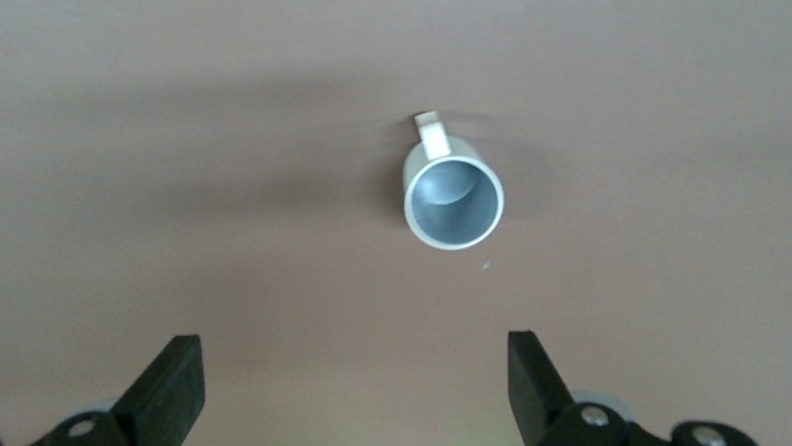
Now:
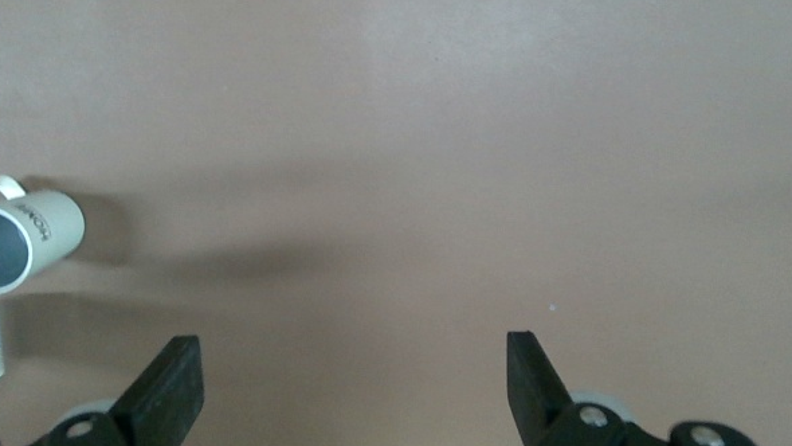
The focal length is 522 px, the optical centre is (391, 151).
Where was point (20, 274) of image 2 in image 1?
out of view
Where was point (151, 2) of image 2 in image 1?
out of view
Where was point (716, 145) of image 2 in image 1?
[677, 98]
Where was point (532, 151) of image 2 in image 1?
[470, 97]
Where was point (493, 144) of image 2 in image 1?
[427, 88]
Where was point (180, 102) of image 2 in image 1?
[71, 31]
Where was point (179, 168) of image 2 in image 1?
[75, 106]
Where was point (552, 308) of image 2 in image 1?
[486, 266]
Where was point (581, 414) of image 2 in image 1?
on the gripper
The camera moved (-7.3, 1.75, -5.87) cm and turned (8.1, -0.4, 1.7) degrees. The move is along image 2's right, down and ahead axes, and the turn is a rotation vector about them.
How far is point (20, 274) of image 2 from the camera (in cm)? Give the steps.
Same point in image 1: out of view, so can't triangulate
Depth ≈ 47.1 cm
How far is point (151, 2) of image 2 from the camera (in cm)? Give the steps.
Same point in image 1: out of view, so can't triangulate
Depth ≈ 54.0 cm
